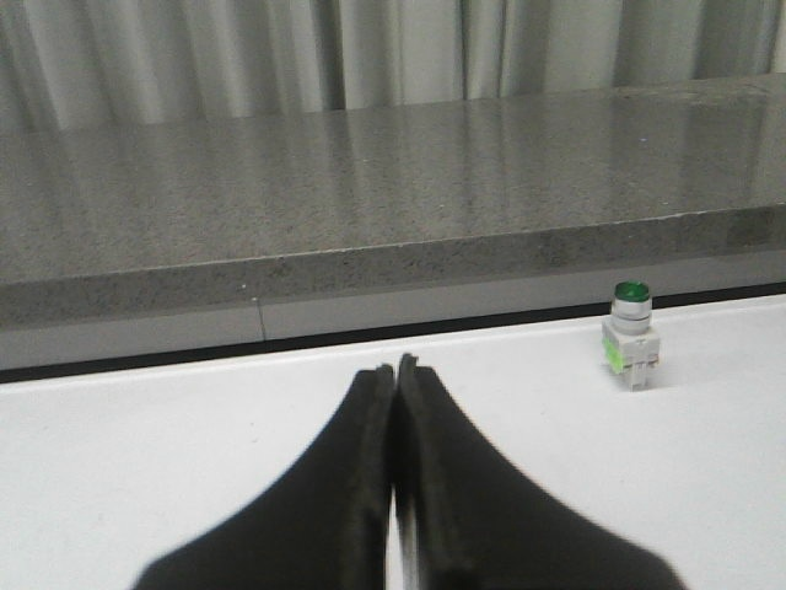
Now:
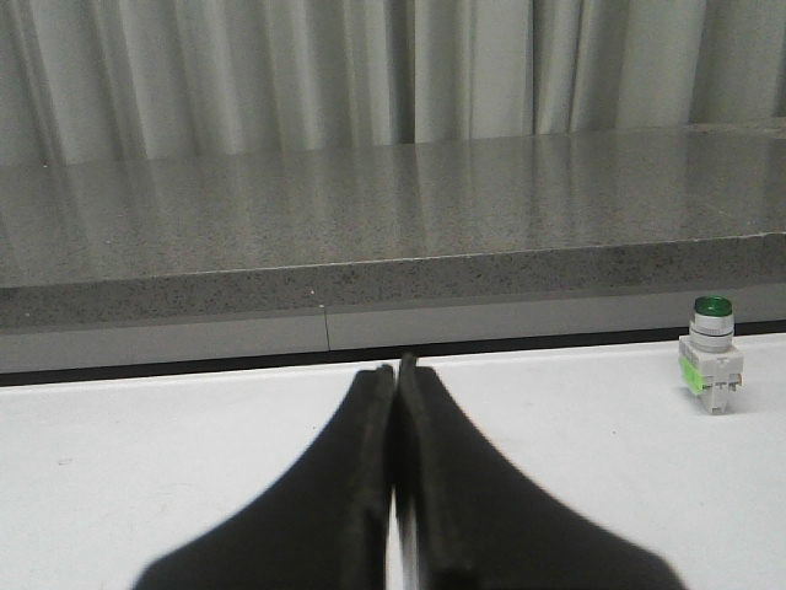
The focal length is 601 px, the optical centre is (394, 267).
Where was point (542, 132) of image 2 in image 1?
[473, 96]
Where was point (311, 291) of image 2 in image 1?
[242, 285]
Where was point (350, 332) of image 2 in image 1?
[285, 323]
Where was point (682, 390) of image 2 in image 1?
[604, 366]
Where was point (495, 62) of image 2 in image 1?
[424, 24]
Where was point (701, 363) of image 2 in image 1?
[622, 345]
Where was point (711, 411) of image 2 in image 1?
[632, 387]
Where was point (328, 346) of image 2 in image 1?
[261, 336]
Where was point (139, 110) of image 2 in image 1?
[46, 76]
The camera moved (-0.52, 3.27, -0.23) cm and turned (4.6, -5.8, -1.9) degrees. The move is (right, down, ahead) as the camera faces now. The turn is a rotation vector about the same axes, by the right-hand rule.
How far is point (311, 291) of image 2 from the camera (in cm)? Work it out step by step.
Same point in image 1: (242, 285)
Lens distortion: small
With the camera's turn undone = (242, 285) rotated by (-4.6, 5.8, 1.9) degrees = (303, 329)
Parallax in y = 329 − 291 = 38 px
Pixels from centre = 329 − 267 = 62 px
Depth = (focal length × move down − pixels from centre × move ahead) ÷ parallax = (601 × 3.27 − 62 × (-0.23)) ÷ 38 = (1965.27 − (-14.26)) ÷ 38 = 1979.53 ÷ 38 = 52.1 cm
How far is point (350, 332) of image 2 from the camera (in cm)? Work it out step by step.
Same point in image 1: (285, 323)
Lens distortion: small
With the camera's turn undone = (285, 323) rotated by (-4.6, 5.8, 1.9) degrees = (344, 368)
Parallax in y = 368 − 332 = 36 px
Pixels from centre = 368 − 267 = 101 px
Depth = (focal length × move down − pixels from centre × move ahead) ÷ parallax = (601 × 3.27 − 101 × (-0.23)) ÷ 36 = (1965.27 − (-23.23)) ÷ 36 = 1988.5 ÷ 36 = 55.2 cm
